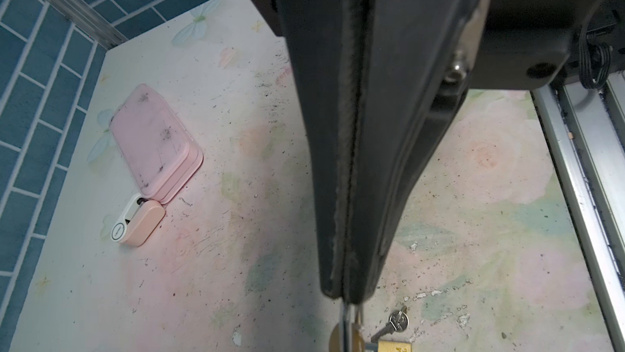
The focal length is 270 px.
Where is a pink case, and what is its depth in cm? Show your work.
Location: (161, 152)
Edges: (127, 163), (181, 123)
Span in the image = sqrt((181 - 127)^2 + (163 - 123)^2) = 67 px
True span: about 9.4 cm
Depth = focal length * true span / span in the image = 270 * 9.4 / 67 = 37.9 cm
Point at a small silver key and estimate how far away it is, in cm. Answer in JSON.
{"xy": [399, 319], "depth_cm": 22.3}
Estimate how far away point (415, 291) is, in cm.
23.0
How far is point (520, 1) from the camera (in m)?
0.08
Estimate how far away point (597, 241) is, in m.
0.20
